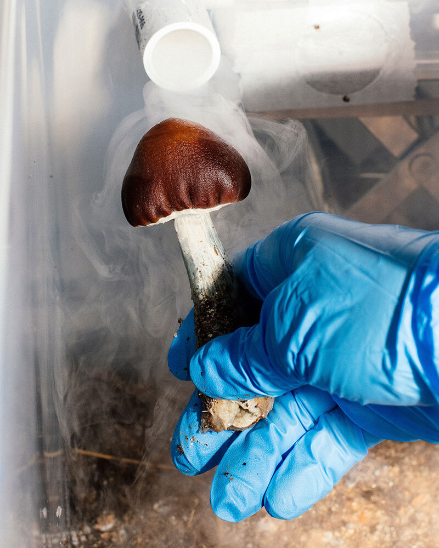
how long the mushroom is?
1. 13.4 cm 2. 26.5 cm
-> 1. 13.4 cm
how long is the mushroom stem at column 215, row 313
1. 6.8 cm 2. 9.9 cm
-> 2. 9.9 cm
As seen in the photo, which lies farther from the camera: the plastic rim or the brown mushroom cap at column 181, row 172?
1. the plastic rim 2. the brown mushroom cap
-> 1. the plastic rim
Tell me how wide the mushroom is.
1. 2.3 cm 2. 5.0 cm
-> 2. 5.0 cm
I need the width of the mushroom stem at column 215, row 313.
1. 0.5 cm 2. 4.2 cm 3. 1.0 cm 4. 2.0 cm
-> 4. 2.0 cm
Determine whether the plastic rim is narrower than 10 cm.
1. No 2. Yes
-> 2. Yes
